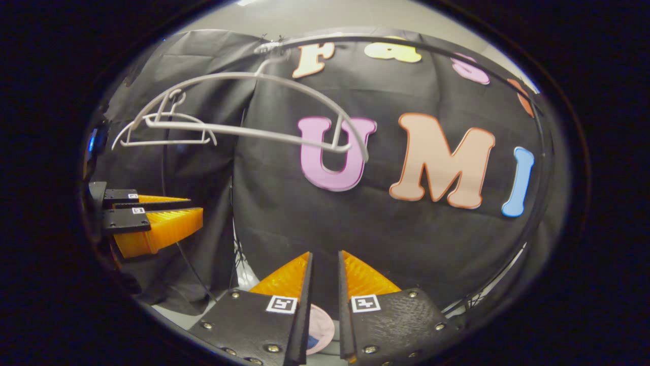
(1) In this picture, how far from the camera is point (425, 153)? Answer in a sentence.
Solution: Point (425, 153) sits about 407mm away.
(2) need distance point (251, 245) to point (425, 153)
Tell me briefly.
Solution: Straight line: 870mm.
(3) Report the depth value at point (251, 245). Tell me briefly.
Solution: Roughly 718mm.
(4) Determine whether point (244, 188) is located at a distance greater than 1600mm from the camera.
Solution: no
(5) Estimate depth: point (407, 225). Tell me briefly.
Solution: About 471mm.
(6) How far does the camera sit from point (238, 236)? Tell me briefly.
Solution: Depth: 743mm.
